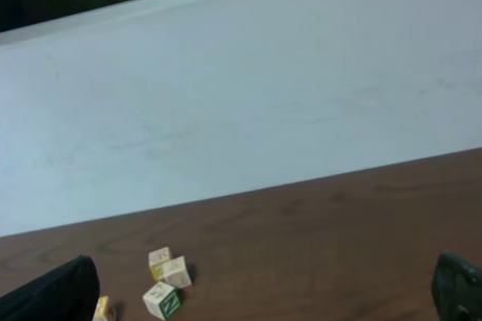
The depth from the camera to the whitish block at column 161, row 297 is 40.7 cm.
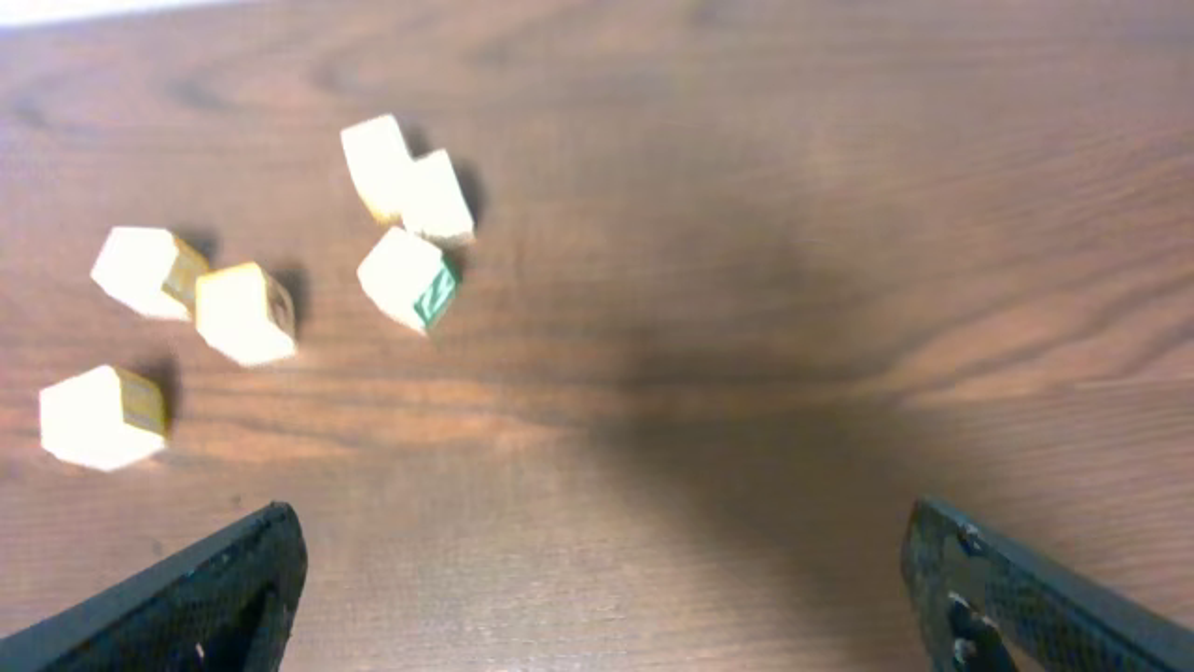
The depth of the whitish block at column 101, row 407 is 26.2 cm.
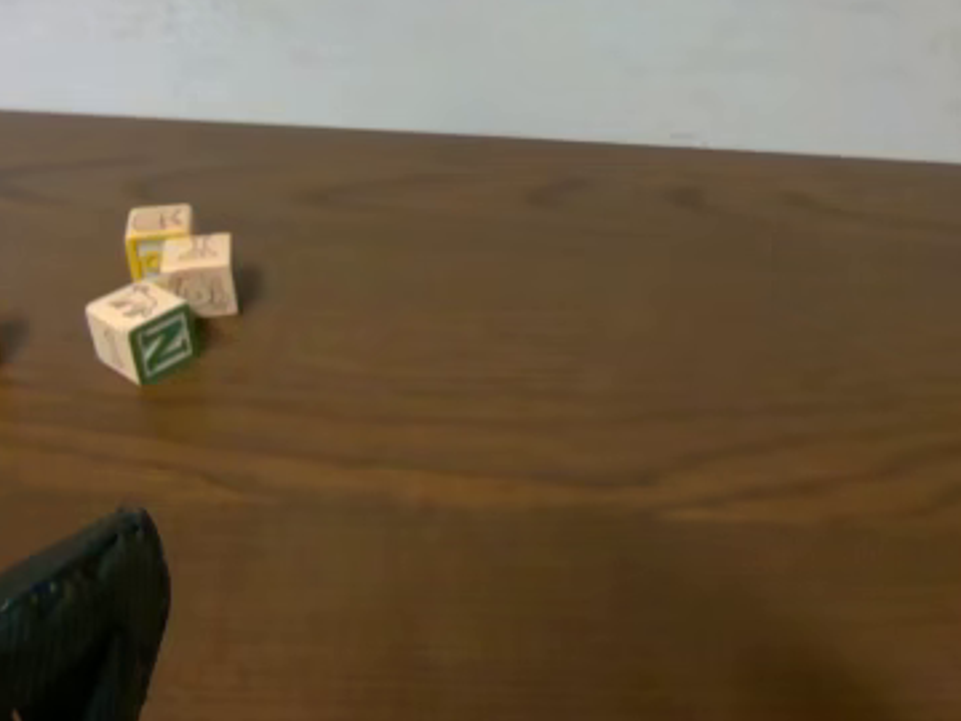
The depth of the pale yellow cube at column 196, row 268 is 39.0 cm.
